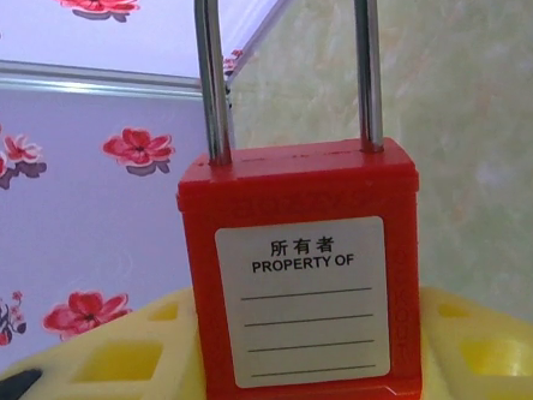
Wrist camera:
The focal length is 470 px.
If the fingers spread to 50 mm, is the white label narrow enough for them?
Options: Yes | No
Yes
In camera terms, the target is the white label at (304, 284): what left/right, up/down and forward/back move should the padlock at (301, 232) make to get there?
0 mm to the right; 9 mm down; 2 mm forward.
